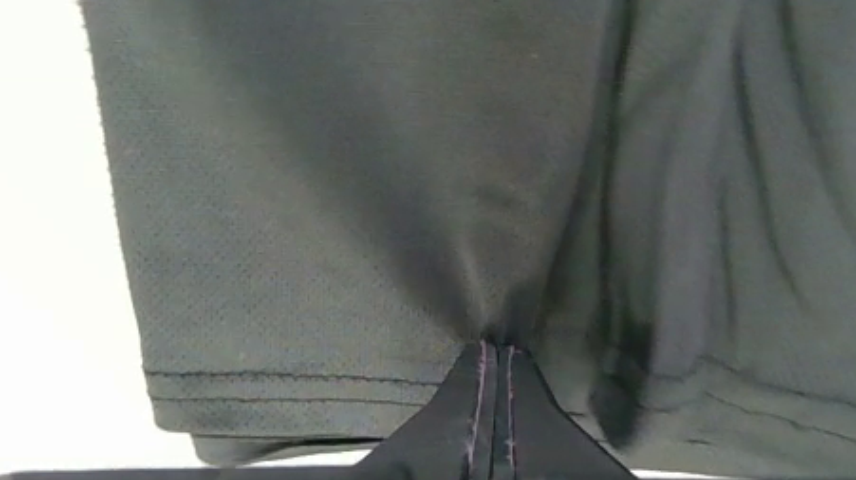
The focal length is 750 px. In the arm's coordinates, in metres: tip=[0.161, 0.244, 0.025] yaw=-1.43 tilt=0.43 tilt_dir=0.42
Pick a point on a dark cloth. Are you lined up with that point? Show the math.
Dark cloth: at (725, 116)
Going straight down, the gripper lands at: (501, 352)
Offset right in the picture ~ 0.040 m
Offset up in the picture ~ 0.051 m
Picture right, in the arm's axes = (cos(yaw), sin(yaw)) = (cos(-1.43), sin(-1.43)) = (0.140, -0.990)
Picture up, in the arm's axes = (-sin(yaw), cos(yaw)) = (0.990, 0.140)
Move = offset right * picture right + offset up * picture up = 0.040 * (0.140, -0.990) + 0.051 * (0.990, 0.140) = (0.056, -0.032) m
New position = tip + move = (0.161, 0.244) + (0.056, -0.032) = (0.217, 0.212) m
Distance to move = sqrt(0.056**2 + (-0.032)**2) = 0.064 m
Lined up (within 0.02 m)? 0.064 >= 0.02, so no
